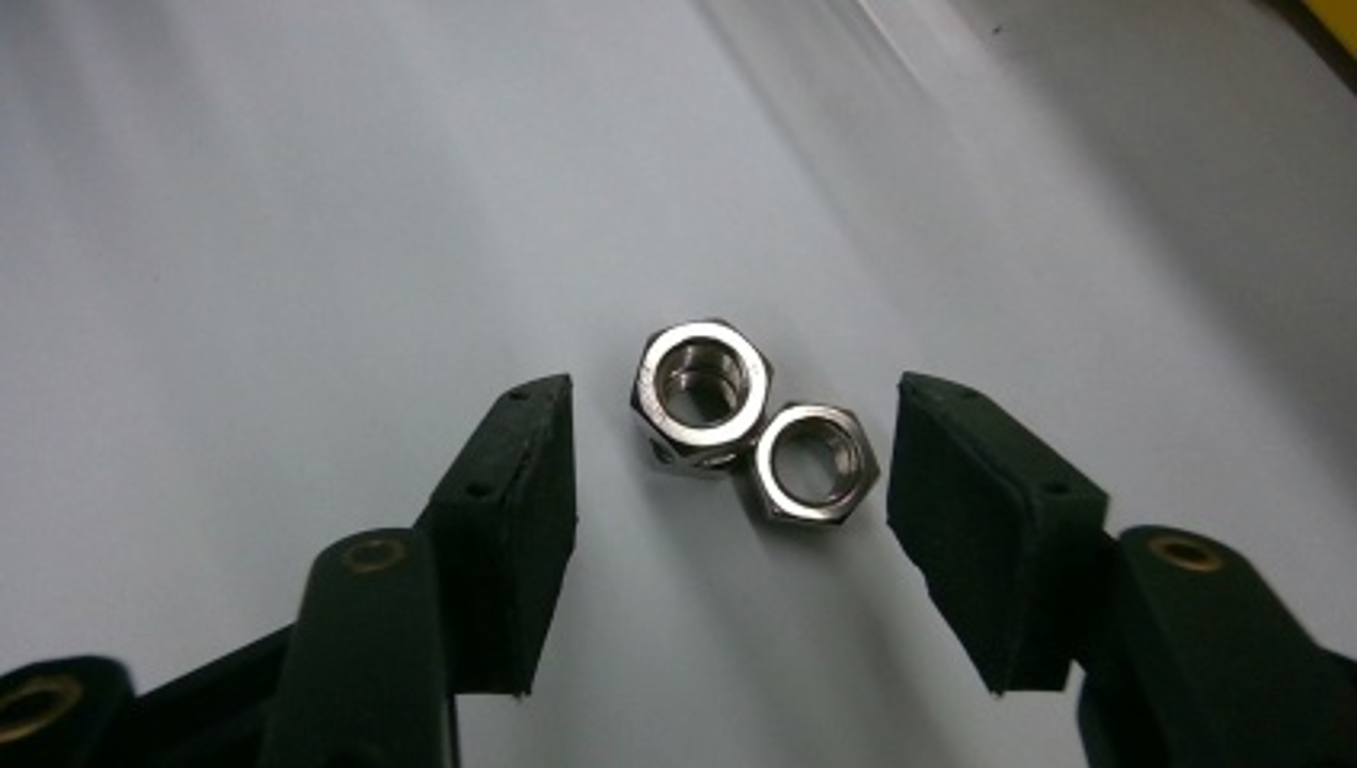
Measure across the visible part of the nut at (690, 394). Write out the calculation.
Real size ~ 2.1 cm
Edges: (634, 383), (763, 409)
Apparent size = sqrt((763 - 634)**2 + (409 - 383)**2) = 132 px
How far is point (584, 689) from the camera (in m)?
0.120
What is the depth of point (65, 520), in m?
0.127
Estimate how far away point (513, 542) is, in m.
0.069
